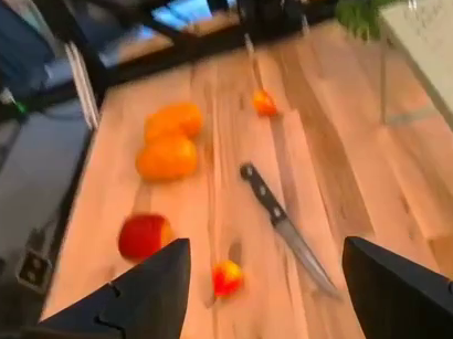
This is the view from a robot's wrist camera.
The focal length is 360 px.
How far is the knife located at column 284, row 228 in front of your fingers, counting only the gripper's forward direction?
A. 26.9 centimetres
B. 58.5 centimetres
A
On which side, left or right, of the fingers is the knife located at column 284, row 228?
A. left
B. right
B
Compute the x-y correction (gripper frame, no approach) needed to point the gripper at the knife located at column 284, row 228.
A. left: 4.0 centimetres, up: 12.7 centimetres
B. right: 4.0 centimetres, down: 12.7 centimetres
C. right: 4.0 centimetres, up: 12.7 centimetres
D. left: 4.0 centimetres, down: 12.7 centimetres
B
